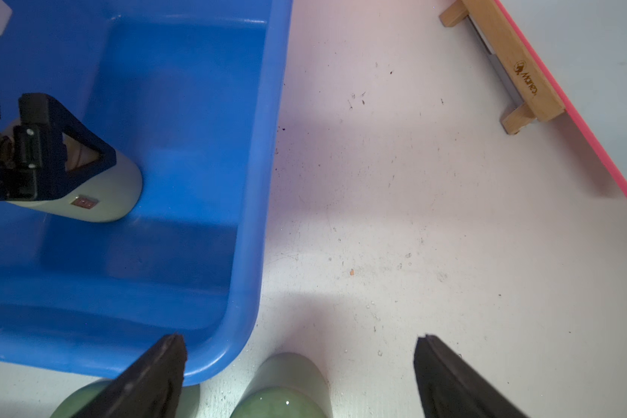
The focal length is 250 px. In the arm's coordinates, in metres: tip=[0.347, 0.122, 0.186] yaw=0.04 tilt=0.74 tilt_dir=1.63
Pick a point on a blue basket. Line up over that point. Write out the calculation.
Blue basket: pixel (160, 60)
Where the gripper would land: (310, 307)
Error right in the picture ≈ -0.202 m
Error up in the picture ≈ 0.290 m
Picture right, in the arm's axes = (cos(yaw), sin(yaw)) = (cos(0.04), sin(0.04)) = (0.999, 0.040)
Picture up, in the arm's axes = (-sin(yaw), cos(yaw)) = (-0.040, 0.999)
Move = error right × picture right + error up × picture up = -0.202 × (0.999, 0.040) + 0.290 × (-0.040, 0.999) = (-0.213, 0.282) m
Target = tip + move = (0.347, 0.122) + (-0.213, 0.282) = (0.134, 0.404) m
Length of the move = √((-0.213)² + 0.282²) = 0.353 m
Lined up before moving (within 0.02 m)? 0.353 ≥ 0.02, so no
